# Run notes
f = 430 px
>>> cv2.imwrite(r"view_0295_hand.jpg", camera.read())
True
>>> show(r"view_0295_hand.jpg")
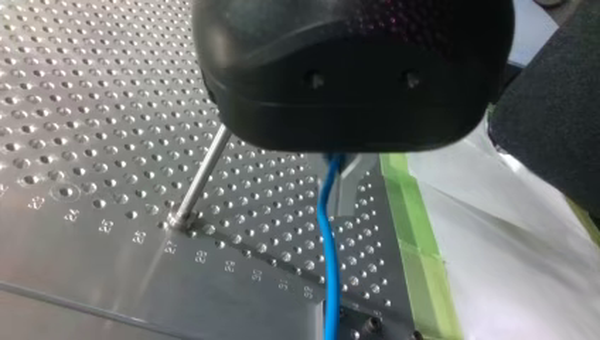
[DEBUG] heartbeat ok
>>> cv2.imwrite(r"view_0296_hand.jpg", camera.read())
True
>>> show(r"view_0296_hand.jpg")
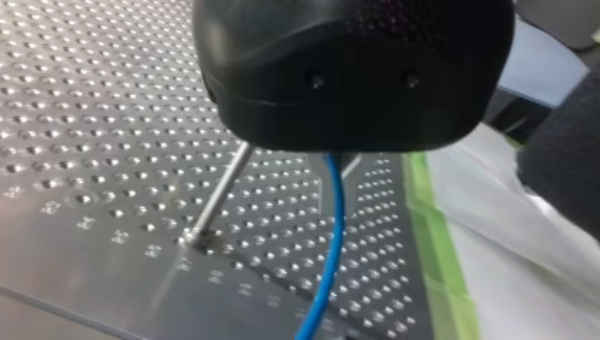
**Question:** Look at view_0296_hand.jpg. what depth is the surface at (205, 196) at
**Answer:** about 0.310 metres

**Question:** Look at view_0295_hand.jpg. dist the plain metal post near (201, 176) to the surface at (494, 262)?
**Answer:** about 0.353 metres

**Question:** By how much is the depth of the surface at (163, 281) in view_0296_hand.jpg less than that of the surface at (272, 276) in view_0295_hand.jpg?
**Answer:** 0.054 metres

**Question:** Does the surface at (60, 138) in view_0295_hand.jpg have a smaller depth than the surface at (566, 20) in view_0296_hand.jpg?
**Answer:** yes

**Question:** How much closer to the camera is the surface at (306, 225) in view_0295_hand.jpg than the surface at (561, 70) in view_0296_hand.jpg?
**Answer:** 0.674 metres

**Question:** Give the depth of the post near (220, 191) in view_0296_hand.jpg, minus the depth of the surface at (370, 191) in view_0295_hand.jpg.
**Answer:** -0.185 metres

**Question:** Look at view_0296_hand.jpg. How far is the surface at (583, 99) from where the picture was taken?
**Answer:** about 0.733 metres

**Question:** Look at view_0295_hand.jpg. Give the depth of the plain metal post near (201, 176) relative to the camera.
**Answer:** about 0.263 metres

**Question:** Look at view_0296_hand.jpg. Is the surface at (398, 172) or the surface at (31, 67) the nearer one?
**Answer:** the surface at (31, 67)

